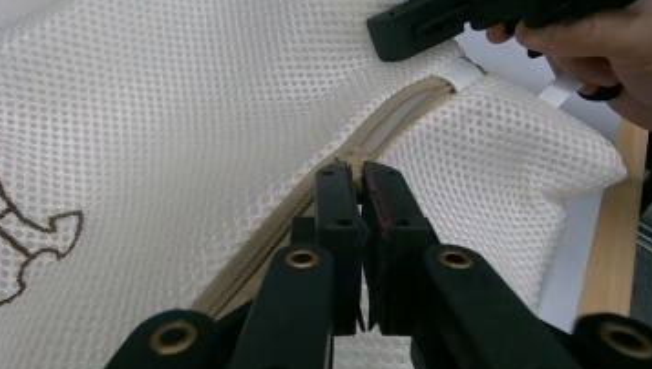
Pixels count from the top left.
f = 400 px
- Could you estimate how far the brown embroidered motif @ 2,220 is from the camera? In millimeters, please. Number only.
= 155
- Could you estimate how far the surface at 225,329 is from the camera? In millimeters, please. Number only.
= 64
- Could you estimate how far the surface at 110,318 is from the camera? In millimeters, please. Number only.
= 118
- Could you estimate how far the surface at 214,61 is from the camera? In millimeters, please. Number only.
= 198
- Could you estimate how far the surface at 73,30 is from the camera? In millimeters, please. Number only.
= 177
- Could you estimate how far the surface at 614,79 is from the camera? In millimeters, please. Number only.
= 198
